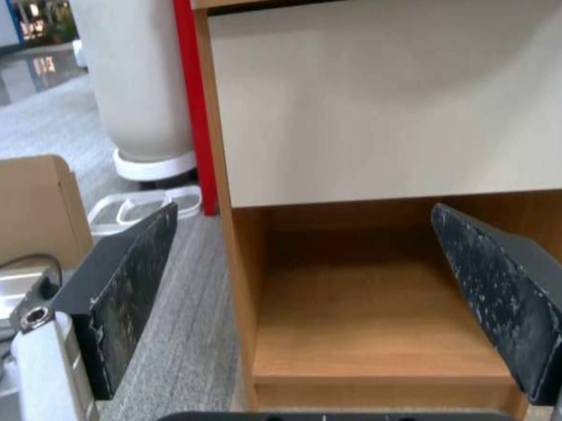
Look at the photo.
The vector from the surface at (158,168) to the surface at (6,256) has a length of 41.1 cm.
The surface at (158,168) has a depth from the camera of 96.4 cm.
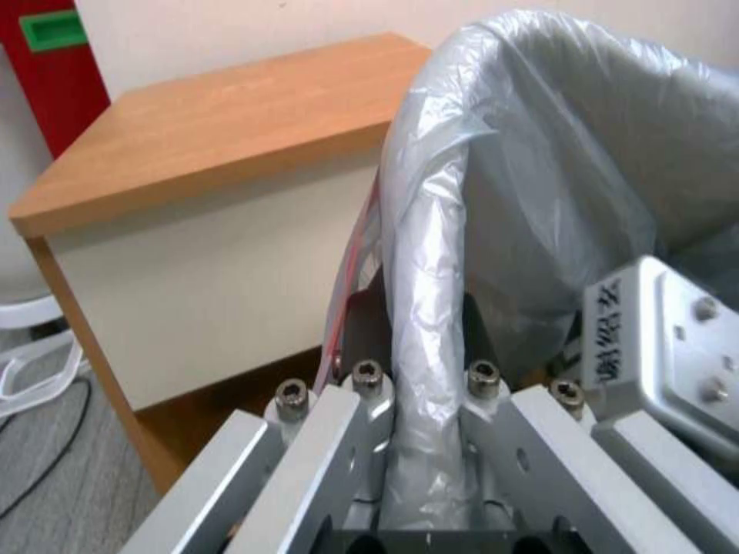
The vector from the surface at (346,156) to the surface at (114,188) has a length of 17.0 cm.
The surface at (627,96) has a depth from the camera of 11.2 cm.
